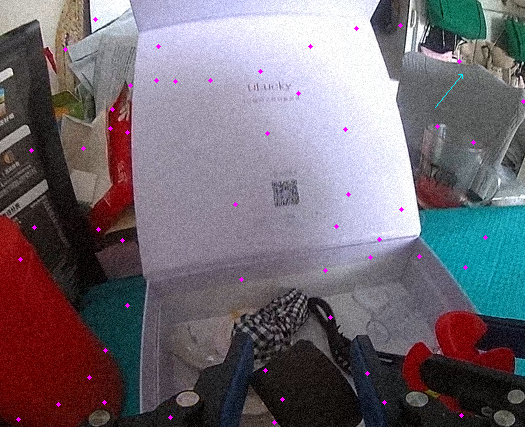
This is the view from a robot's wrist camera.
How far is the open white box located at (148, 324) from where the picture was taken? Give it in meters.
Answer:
0.177
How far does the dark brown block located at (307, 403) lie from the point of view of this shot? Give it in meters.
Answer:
0.084
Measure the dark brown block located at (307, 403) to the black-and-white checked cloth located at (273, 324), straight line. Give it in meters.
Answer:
0.090
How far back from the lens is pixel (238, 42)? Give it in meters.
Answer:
0.233
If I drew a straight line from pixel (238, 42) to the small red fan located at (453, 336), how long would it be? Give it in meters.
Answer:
0.260
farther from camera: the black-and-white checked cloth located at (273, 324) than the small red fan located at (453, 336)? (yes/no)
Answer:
Yes
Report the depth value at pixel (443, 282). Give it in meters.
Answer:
0.196
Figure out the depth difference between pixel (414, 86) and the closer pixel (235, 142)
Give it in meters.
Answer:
0.545
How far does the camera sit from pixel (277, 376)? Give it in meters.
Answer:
0.090
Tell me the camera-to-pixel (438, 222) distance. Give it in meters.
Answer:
0.317
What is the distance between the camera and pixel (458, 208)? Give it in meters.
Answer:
0.338
